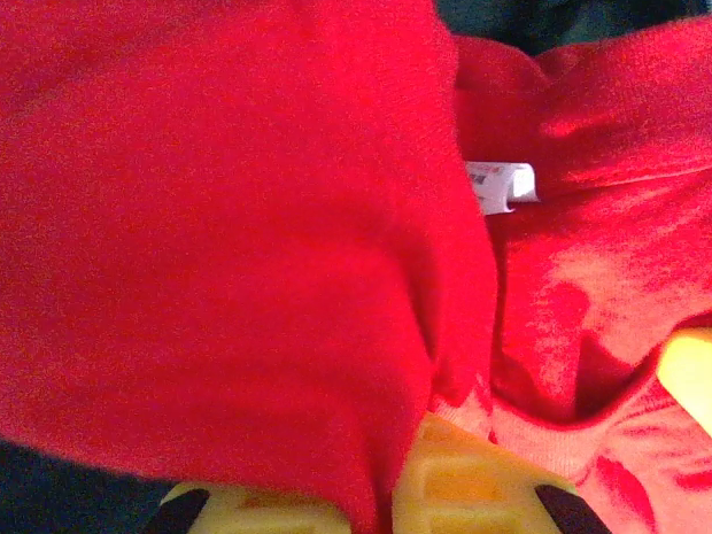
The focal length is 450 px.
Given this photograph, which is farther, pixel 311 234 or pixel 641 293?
pixel 641 293

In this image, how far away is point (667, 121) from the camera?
0.304ft

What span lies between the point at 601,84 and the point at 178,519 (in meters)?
0.11

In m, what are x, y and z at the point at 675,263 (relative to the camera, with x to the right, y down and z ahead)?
(0.072, -0.001, 0.099)

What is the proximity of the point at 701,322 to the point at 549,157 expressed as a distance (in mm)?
54

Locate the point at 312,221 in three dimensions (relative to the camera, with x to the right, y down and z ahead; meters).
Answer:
(-0.007, -0.008, 0.078)

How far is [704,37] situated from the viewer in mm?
92

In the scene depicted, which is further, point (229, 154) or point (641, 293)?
point (641, 293)

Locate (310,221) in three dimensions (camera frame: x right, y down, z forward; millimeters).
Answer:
(-8, -8, 78)

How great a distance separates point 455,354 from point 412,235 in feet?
0.09

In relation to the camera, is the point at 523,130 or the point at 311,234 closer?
the point at 311,234

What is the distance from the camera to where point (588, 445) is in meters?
0.11

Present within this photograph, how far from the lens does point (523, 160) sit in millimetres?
108

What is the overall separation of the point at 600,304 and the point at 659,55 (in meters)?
0.06

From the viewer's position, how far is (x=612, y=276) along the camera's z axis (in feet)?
0.33

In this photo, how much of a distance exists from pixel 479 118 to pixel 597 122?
28 millimetres

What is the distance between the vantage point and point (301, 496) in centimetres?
6.1

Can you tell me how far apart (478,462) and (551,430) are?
5.0 cm

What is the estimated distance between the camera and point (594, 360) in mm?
109

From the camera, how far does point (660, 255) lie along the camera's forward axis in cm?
9.9

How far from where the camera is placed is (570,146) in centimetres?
10.2
